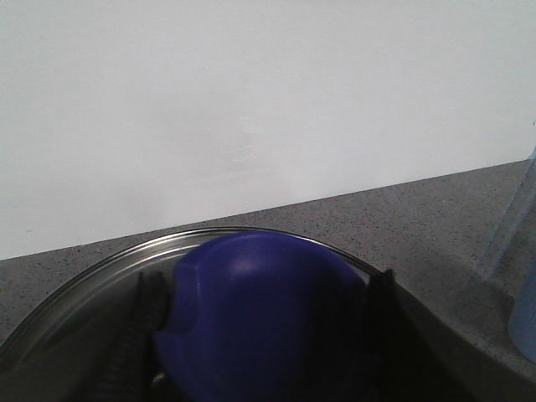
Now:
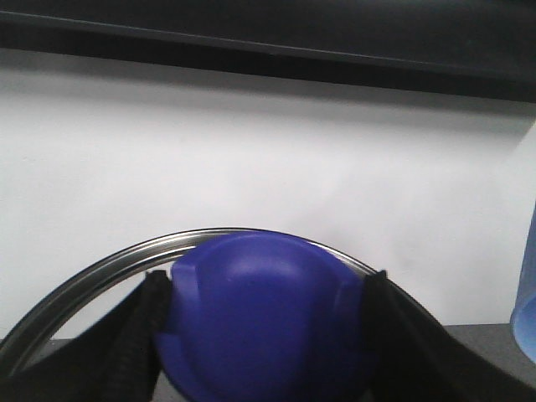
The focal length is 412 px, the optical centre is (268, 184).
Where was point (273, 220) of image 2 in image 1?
[41, 95]
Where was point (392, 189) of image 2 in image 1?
[207, 39]
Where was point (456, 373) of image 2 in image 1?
on the gripper
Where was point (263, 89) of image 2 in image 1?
out of view
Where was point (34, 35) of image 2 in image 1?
out of view
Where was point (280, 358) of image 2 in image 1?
moved
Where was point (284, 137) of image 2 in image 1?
out of view
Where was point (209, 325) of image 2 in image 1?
moved
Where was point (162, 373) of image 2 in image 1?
on the gripper
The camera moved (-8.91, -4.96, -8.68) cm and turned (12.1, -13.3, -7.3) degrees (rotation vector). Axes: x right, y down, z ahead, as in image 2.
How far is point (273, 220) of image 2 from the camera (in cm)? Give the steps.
In image 1: (41, 95)
Lens distortion: small
Without the rotation = (41, 95) rotated by (-12.1, 13.3, 7.3) degrees = (164, 168)
Parallax in x = 164 − 273 = -109 px
Pixels from centre = 164 − 268 = -104 px
Depth = (focal length × move right − pixels from centre × move ahead) / parallax = (412 × (-8.91) − (-104) × (-8.68)) / (-109) = (-3670.92 − 902.72) / (-109) = -4573.64 / (-109) = 42.0 cm
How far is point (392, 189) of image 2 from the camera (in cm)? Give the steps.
In image 1: (207, 39)
Lens distortion: small
Without the rotation = (207, 39) rotated by (-12.1, 13.3, 7.3) degrees = (316, 131)
Parallax in x = 316 − 392 = -76 px
Pixels from centre = 316 − 268 = 48 px
Depth = (focal length × move right − pixels from centre × move ahead) / parallax = (412 × (-8.91) − 48 × (-8.68)) / (-76) = (-3670.92 − (-416.64)) / (-76) = -3254.28 / (-76) = 42.8 cm
